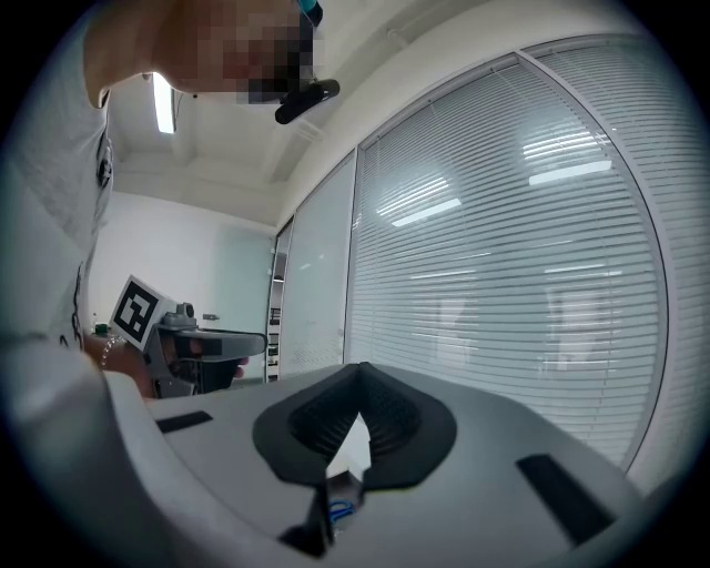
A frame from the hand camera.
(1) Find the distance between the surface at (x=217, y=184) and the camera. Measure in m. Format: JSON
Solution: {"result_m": 1.86}
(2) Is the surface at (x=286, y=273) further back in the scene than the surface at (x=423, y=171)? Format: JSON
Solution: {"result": true}
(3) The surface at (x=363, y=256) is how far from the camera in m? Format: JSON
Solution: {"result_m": 0.79}
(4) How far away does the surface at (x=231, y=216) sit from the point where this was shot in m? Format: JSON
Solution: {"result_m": 1.96}
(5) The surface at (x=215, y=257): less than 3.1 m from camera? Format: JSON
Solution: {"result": true}
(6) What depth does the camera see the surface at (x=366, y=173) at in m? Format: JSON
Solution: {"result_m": 0.86}
